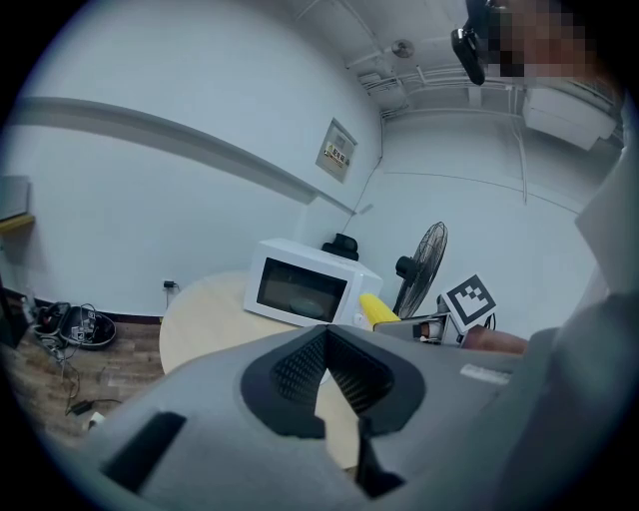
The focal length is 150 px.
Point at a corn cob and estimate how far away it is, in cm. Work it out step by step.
Position in the image: (376, 311)
Endpoints: (365, 317), (386, 304)
Size in the image = sqrt((386 - 365)**2 + (317 - 304)**2) = 25 px
Physical size ~ 4.6 cm
Depth = focal length * physical size / size in the image = 150 * 4.6 / 25 = 27.6 cm
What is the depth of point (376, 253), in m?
1.704
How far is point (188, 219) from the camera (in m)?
0.855
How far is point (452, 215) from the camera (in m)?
1.193
